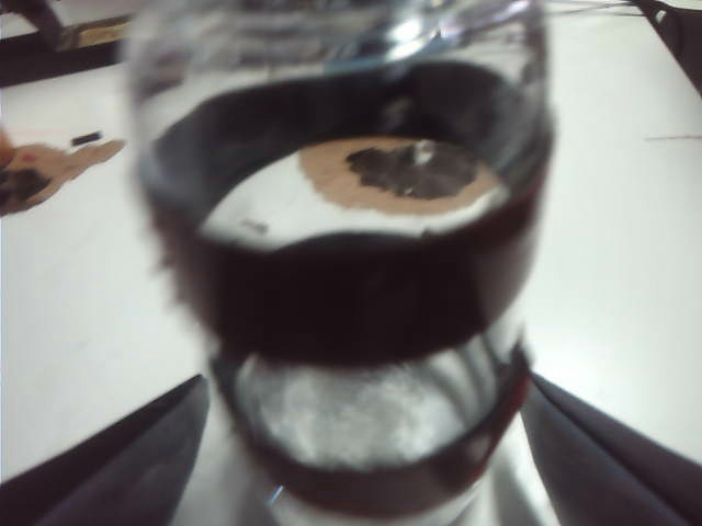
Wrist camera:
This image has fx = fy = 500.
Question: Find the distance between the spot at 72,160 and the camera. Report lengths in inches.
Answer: 11.0

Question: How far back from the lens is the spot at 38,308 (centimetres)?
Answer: 20.6

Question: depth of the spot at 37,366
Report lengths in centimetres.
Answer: 18.6

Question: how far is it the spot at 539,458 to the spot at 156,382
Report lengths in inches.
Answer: 5.1

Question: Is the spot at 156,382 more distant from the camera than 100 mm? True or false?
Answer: true

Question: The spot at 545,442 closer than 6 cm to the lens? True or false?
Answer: false

